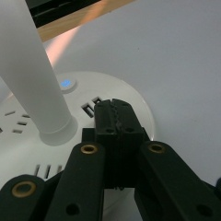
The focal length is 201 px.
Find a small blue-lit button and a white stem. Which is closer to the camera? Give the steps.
Small blue-lit button: at (66, 84), depth ~ 15.0 cm
White stem: at (21, 64), depth ~ 8.0 cm
Comparison: 8.0 < 15.0
Closer to the camera: white stem
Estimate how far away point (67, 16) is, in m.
0.357
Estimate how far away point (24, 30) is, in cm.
7.4
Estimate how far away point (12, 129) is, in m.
0.133
